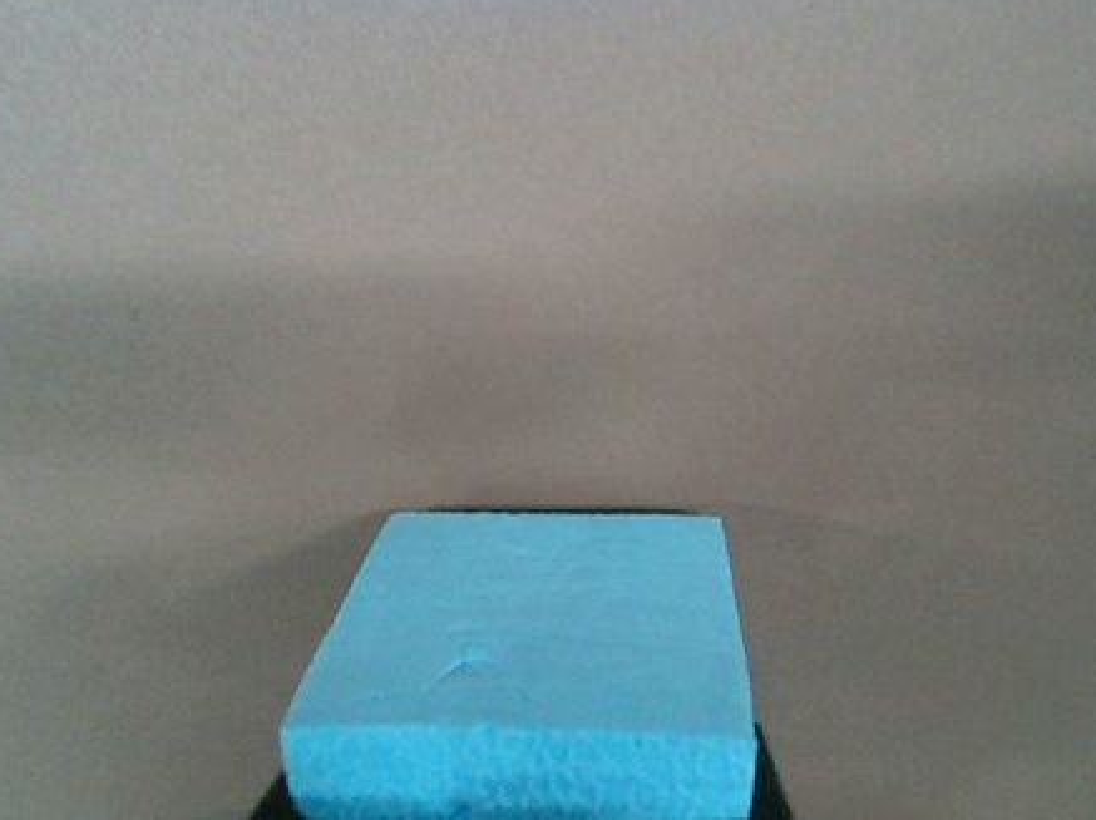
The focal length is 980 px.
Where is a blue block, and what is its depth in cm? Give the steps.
Pixel: (517, 738)
Endpoints: (287, 767), (753, 767)
Size in pixels = 753 - 287 = 466 px
Actual size: about 5.6 cm
Distance = focal length * actual size / size in pixels = 980 * 5.6 / 466 = 11.8 cm
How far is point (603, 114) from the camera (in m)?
0.153
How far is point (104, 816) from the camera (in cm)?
20.1
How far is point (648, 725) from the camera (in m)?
0.116
